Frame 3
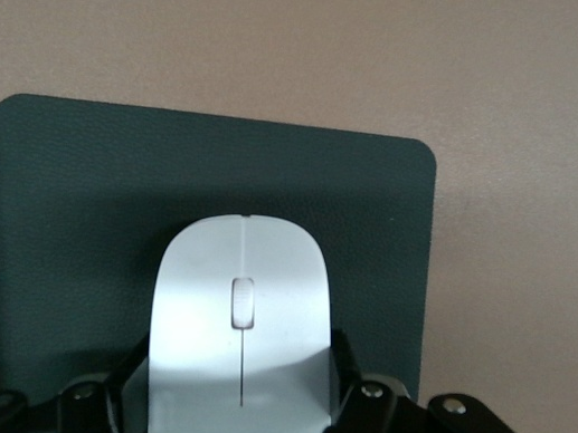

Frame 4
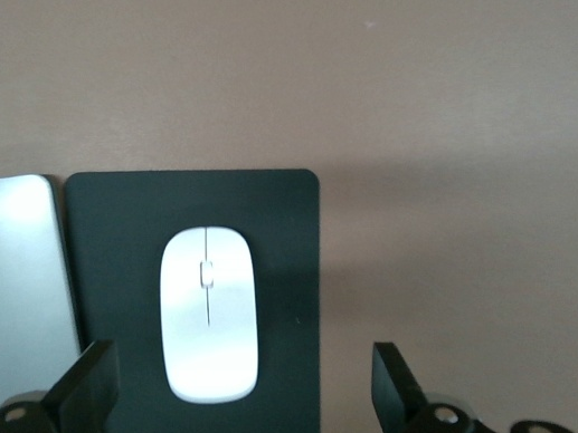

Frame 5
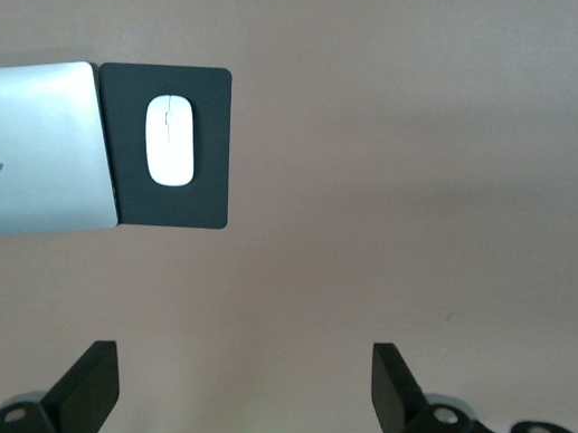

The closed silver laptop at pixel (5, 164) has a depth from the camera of 21.2 inches.
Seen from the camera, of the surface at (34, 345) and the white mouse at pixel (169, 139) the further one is the surface at (34, 345).
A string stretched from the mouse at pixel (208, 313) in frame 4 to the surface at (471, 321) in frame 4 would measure 7.2 inches.
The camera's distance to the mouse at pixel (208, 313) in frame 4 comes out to 10.9 inches.
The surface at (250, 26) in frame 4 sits 10.8 inches from the camera.
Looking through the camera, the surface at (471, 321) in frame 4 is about 12.2 inches away.
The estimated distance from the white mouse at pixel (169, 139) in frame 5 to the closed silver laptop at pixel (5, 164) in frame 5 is 8.6 inches.
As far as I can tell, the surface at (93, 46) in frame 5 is 20.1 inches from the camera.
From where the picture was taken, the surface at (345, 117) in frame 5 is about 21.6 inches away.
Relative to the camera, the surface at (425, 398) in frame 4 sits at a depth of 4.7 inches.
